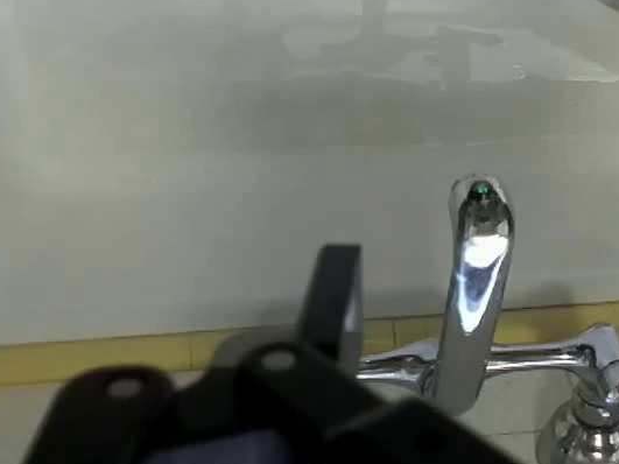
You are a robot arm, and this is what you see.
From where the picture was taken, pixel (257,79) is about 577 mm away.
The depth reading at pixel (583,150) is 606 mm.
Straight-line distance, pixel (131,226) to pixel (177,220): 33 mm.
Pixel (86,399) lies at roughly 110 mm from the camera.
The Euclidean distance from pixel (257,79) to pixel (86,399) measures 482 mm.
